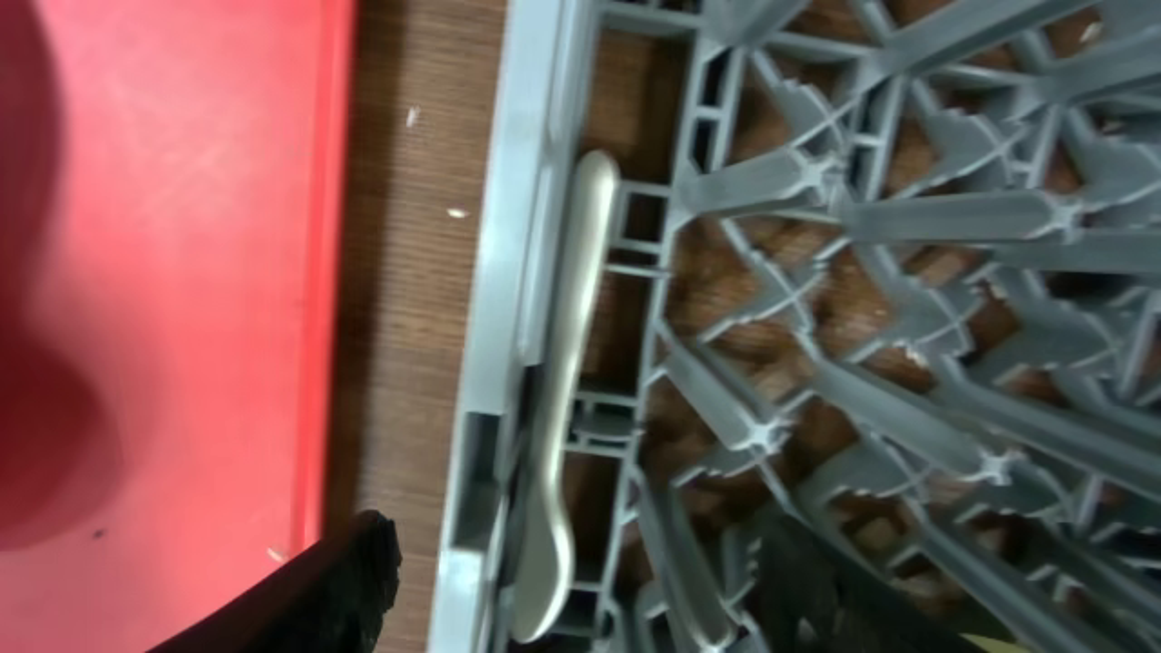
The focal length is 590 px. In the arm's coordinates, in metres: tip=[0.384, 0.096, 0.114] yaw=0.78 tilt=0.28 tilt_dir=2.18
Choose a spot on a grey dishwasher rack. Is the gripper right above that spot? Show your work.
Grey dishwasher rack: pixel (871, 238)
Where the gripper would land: (560, 372)
Error right in the image: about 0.097 m
Error up in the image: about 0.048 m
Image right, in the arm's axes = (cos(yaw), sin(yaw)) = (cos(0.78), sin(0.78)) = (0.711, 0.703)
Image up, in the arm's axes = (-sin(yaw), cos(yaw)) = (-0.703, 0.711)
Move = error right * image right + error up * image up = 0.097 * (0.711, 0.703) + 0.048 * (-0.703, 0.711) = (0.035, 0.102) m
Goal = tip + move = (0.384, 0.096) + (0.035, 0.102) = (0.419, 0.198) m
Distance to move = sqrt(0.035^2 + 0.102^2) = 0.108 m
Lined up (within 0.02 m)? 0.108 >= 0.02, so no
